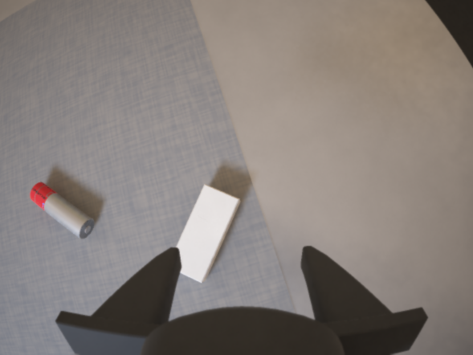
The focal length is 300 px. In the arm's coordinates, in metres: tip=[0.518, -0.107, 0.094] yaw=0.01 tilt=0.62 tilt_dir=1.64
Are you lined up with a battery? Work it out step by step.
Battery: pixel (62, 210)
Spot straight below the gripper: (246, 249)
Error right in the image ≈ -0.159 m
Error up in the image ≈ 0.028 m
Image right, in the arm's axes = (cos(yaw), sin(yaw)) = (cos(0.01), sin(0.01)) = (1.000, 0.010)
Image up, in the arm's axes = (-sin(yaw), cos(yaw)) = (-0.010, 1.000)
Move = error right × image right + error up × image up = -0.159 × (1.000, 0.010) + 0.028 × (-0.010, 1.000) = (-0.159, 0.026) m
Target = tip + move = (0.518, -0.107) + (-0.159, 0.026) = (0.359, -0.081) m
Distance to move = √((-0.159)² + 0.026²) = 0.161 m
Lined up (within 0.02 m)? 0.161 ≥ 0.02, so no
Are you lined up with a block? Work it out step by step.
Block: pixel (205, 231)
Spot straight below the gripper: (246, 249)
Error right in the image ≈ -0.030 m
Error up in the image ≈ 0.014 m
Image right, in the arm's axes = (cos(yaw), sin(yaw)) = (cos(0.01), sin(0.01)) = (1.000, 0.010)
Image up, in the arm's axes = (-sin(yaw), cos(yaw)) = (-0.010, 1.000)
Move = error right × image right + error up × image up = -0.030 × (1.000, 0.010) + 0.014 × (-0.010, 1.000) = (-0.030, 0.014) m
Target = tip + move = (0.518, -0.107) + (-0.030, 0.014) = (0.488, -0.093) m
Distance to move = √((-0.030)² + 0.014²) = 0.033 m
Lined up (within 0.02 m)? 0.033 ≥ 0.02, so no
